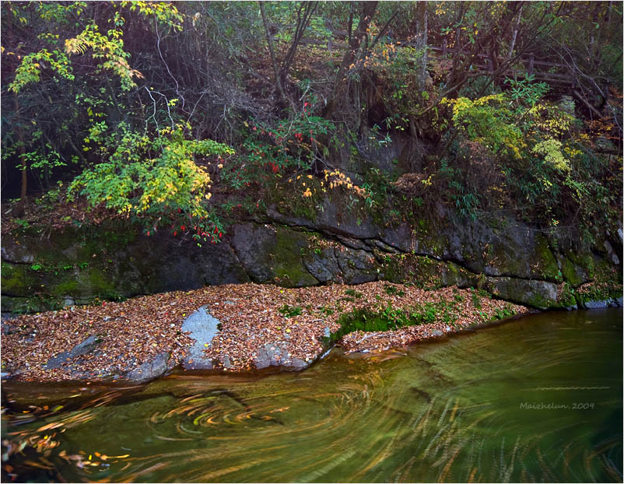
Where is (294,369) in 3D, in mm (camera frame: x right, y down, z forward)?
(-285, 2071, 6754)

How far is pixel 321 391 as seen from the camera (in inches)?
239

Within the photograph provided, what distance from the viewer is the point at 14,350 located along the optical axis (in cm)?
662

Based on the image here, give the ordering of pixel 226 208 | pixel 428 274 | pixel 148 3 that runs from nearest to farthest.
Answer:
pixel 148 3 < pixel 226 208 < pixel 428 274

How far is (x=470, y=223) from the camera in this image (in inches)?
463

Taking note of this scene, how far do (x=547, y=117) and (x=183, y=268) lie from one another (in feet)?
34.0

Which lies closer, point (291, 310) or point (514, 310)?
point (291, 310)

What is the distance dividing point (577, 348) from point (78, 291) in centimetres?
986

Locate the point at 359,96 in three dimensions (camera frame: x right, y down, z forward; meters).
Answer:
(1.30, -3.94, 11.27)

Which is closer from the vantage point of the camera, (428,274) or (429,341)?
(429,341)

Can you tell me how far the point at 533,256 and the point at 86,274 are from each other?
11.3 meters

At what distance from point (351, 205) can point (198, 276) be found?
12.7ft

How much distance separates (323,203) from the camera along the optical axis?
34.2 ft

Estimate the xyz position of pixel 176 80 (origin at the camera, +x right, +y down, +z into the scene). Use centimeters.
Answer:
(-288, -342, 879)

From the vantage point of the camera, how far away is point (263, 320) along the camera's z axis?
7816mm

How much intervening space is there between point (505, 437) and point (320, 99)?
26.1 ft

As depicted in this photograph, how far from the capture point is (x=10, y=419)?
5016 millimetres

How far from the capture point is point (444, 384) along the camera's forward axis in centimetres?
651

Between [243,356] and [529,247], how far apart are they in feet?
29.8

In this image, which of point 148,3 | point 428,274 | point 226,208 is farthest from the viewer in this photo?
point 428,274

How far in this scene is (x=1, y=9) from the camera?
24.3 feet

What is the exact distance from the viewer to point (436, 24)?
12.3 metres

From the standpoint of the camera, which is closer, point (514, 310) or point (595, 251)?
point (514, 310)
